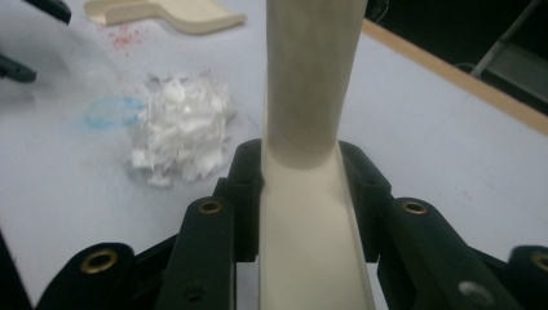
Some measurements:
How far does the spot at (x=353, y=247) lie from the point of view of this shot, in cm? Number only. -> 7
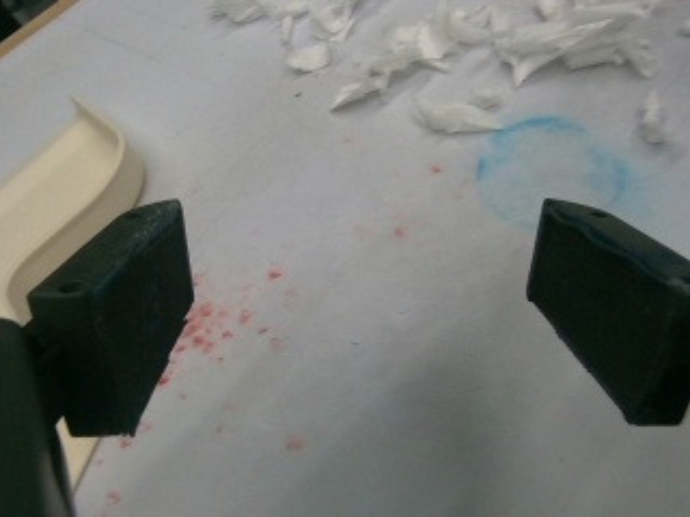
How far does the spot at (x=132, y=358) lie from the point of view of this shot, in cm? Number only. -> 8
